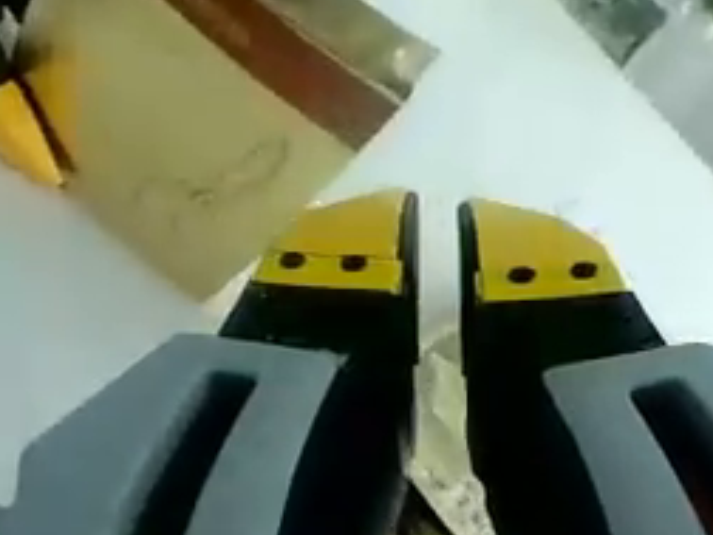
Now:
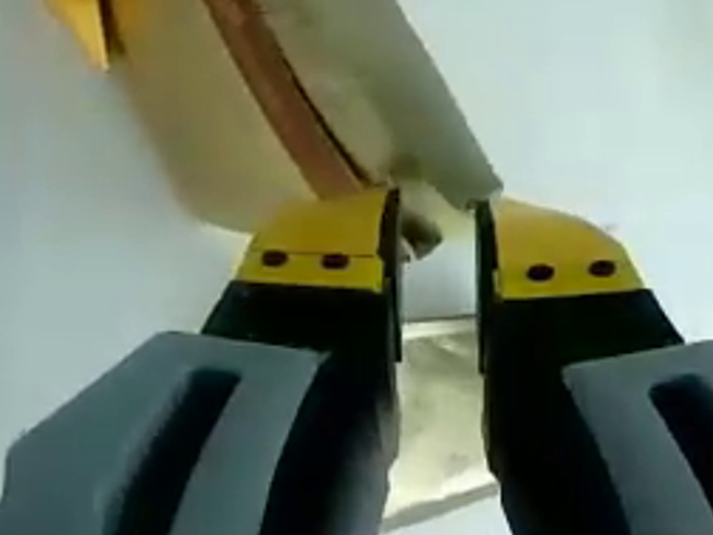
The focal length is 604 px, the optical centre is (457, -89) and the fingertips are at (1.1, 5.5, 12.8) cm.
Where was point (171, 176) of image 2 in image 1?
[152, 265]
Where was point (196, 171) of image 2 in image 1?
[178, 258]
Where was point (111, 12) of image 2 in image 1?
[50, 126]
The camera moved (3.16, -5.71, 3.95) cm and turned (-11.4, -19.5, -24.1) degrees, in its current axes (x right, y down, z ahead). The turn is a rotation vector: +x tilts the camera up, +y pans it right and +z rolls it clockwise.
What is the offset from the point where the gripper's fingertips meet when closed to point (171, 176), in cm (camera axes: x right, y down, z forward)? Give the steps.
Match in image 1: (152, 265)
Lens distortion: noticeable, but triangulation still works here
Without the rotation = (152, 265) rotated by (11.4, 19.5, 24.1) degrees = (316, 4)
Parallax in y = 4 - 176 = -172 px
Pixels from centre = 4 - (-89) = 93 px
Depth = (focal length · move down - pixels from centre · move ahead) / parallax = (604 · (-5.71) - 93 · 3.95) / (-172) = (-3448.84 - 367.35) / (-172) = -3816.19 / (-172) = 22.2 cm
Right of the camera ≈ -12.4 cm
Down from the camera ≈ 11.5 cm
Offset = (right, down, depth) - fingertips = (-12.4, 11.5, 22.2) - (1.1, 5.5, 12.8) = (-13.5, 6.0, 9.4) cm
Would closing now pinch that exact spot? no
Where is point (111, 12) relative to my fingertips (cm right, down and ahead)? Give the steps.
Match in image 1: (50, 126)
Lens distortion: too large to triangulate
Estimated depth ≈ 20.7 cm
Right of the camera ≈ -13.6 cm
Down from the camera ≈ 4.0 cm
Offset = (right, down, depth) - fingertips = (-13.6, 4.0, 20.7) - (1.1, 5.5, 12.8) = (-14.7, -1.5, 7.9) cm
Would closing now pinch that exact spot? no
